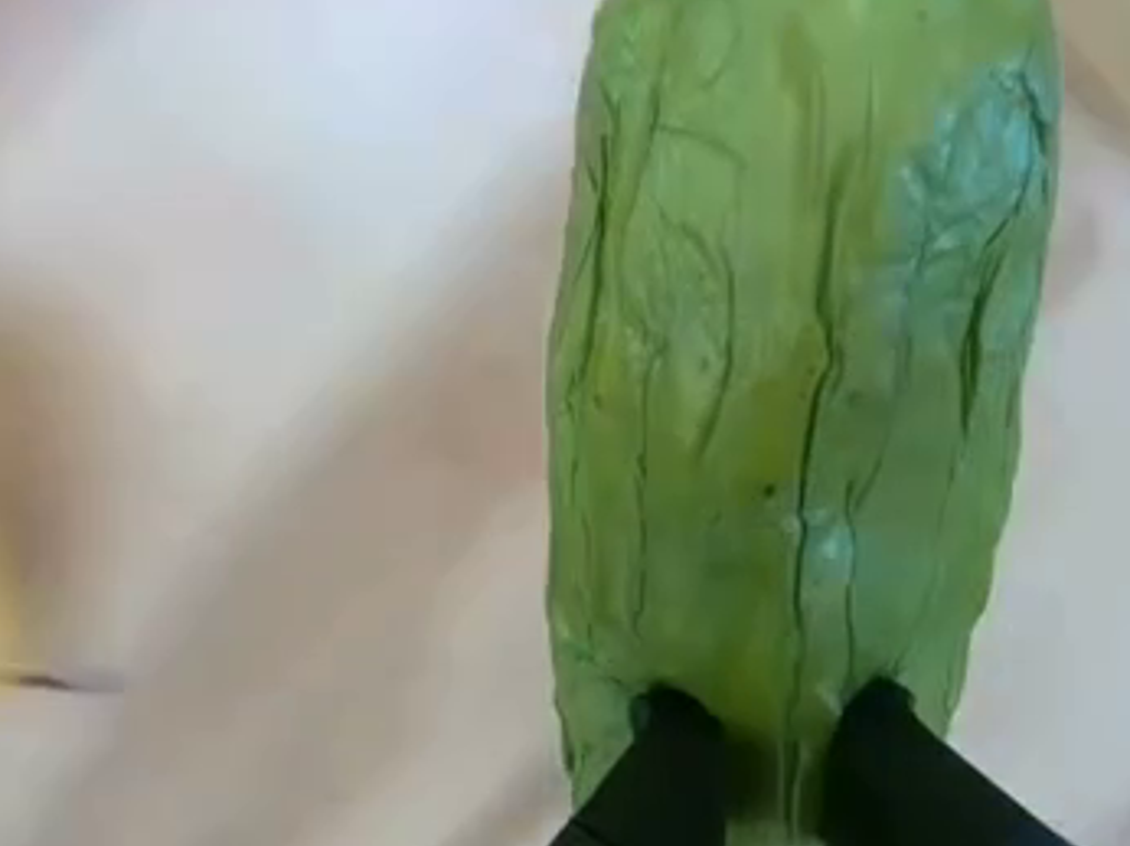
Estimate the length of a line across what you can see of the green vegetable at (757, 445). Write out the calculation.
True span: about 4.5 cm
Endpoints: (550, 420), (1011, 477)
Apparent span = sqrt((1011 - 550)^2 + (477 - 420)^2) = 465 px
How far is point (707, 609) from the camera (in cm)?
9.7
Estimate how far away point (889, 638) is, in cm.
10.0
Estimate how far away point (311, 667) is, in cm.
25.4
